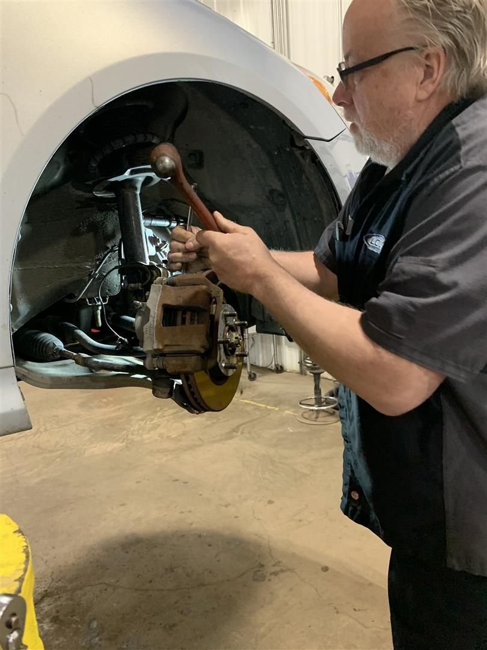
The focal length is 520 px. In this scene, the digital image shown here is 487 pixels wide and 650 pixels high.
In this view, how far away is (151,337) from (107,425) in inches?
70.8

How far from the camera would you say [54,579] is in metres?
1.40

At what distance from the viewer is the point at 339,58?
2.91m

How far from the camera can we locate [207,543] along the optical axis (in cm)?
152

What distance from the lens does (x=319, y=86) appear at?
53.4 inches

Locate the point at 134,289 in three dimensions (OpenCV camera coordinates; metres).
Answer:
(-0.24, -0.08, 1.17)

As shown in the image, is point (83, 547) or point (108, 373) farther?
point (83, 547)

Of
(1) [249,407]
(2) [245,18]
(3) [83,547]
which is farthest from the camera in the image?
(2) [245,18]

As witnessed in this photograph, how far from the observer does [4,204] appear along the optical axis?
721 millimetres

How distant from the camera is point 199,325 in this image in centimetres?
89

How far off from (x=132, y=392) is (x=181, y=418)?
1.99ft

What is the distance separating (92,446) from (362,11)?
204cm

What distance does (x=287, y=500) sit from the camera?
1.73 metres

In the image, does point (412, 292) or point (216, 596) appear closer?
point (412, 292)

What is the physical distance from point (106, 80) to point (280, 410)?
81.9 inches

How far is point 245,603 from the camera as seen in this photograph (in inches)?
50.1

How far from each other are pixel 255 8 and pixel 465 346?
3.28m

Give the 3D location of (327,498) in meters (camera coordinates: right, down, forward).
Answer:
(0.28, 0.57, 1.74)

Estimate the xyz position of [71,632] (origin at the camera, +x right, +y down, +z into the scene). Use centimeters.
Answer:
(-40, 71, 121)

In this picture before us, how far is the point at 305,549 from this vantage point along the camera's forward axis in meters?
1.47

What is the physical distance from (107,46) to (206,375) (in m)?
0.57

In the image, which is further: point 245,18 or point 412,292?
point 245,18

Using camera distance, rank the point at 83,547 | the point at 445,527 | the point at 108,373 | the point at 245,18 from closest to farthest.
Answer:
the point at 445,527, the point at 108,373, the point at 83,547, the point at 245,18
